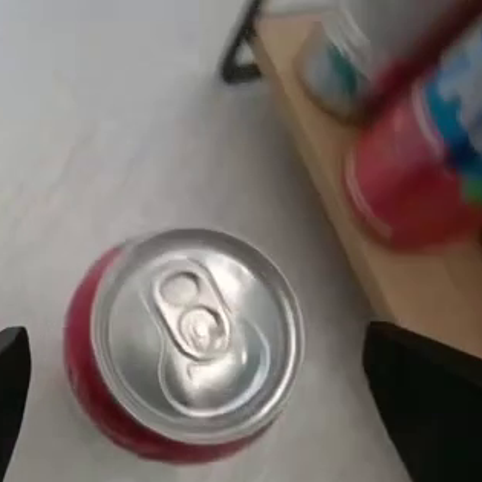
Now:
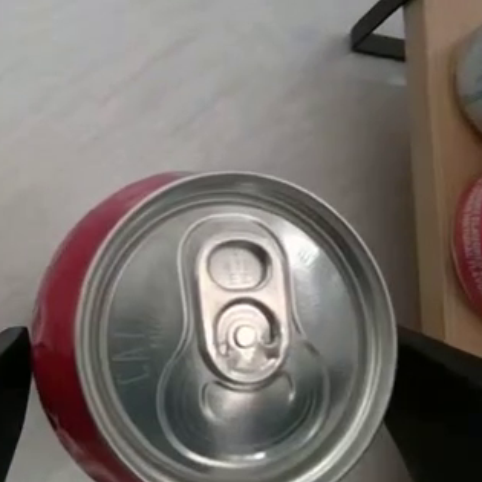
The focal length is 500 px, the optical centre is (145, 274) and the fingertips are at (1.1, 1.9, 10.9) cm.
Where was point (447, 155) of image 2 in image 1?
[320, 140]
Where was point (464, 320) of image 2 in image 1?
[382, 256]
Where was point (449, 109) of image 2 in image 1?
[309, 106]
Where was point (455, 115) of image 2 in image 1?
[315, 109]
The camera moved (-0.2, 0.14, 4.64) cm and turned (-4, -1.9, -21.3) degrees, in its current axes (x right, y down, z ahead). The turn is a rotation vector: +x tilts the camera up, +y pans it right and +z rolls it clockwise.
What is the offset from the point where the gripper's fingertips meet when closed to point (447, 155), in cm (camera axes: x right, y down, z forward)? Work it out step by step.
Match in image 1: (320, 140)
Lens distortion: small
With the camera's turn undone = (320, 140) rotated by (4, 1.9, 21.3) degrees = (386, 179)
Disparity in x = 386 - 447 = -61 px
Pixels from centre = 386 - 145 = 241 px
Depth = (focal length * move right - pixels from centre * move ahead) / disparity = (500 * (-0.2) - 241 * 4.64) / (-61) = (-100 - 1118.24) / (-61) = -1218.24 / (-61) = 20.0 cm
Right of the camera = (x - centre x) * depth / focal length = (447 - 145) * 20.0 / 500 = 12.1 cm
Down from the camera = (y - centre y) * depth / focal length = (155 - 274) * 20.0 / 500 = -4.8 cm
Offset = (right, down, depth) - fingertips = (12.1, -4.8, 20.0) - (1.1, 1.9, 10.9) = (11.0, -6.7, 9.1) cm
Between the fingers? no
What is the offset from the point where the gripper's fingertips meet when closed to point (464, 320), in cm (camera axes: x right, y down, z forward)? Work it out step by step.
Match in image 1: (382, 256)
Lens distortion: small
With the camera's turn undone = (382, 256) rotated by (4, 1.9, 21.3) degrees = (399, 313)
Disparity in x = 399 - 464 = -65 px
Pixels from centre = 399 - 145 = 254 px
Depth = (focal length * move right - pixels from centre * move ahead) / disparity = (500 * (-0.2) - 254 * 4.64) / (-65) = (-100 - 1178.56) / (-65) = -1278.56 / (-65) = 19.7 cm
Right of the camera = (x - centre x) * depth / focal length = (464 - 145) * 19.7 / 500 = 12.6 cm
Down from the camera = (y - centre y) * depth / focal length = (320 - 274) * 19.7 / 500 = 1.8 cm
Offset = (right, down, depth) - fingertips = (12.6, 1.8, 19.7) - (1.1, 1.9, 10.9) = (11.5, -0.1, 8.8) cm
Between the fingers? no
